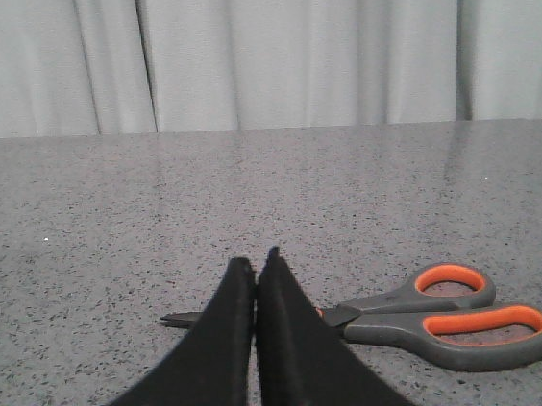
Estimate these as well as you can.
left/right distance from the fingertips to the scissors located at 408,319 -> 0.079 m right.
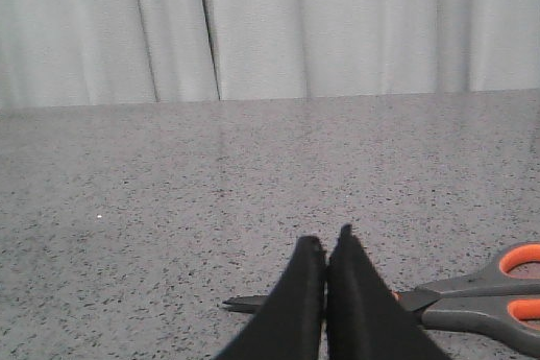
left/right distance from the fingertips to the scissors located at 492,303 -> 0.079 m right.
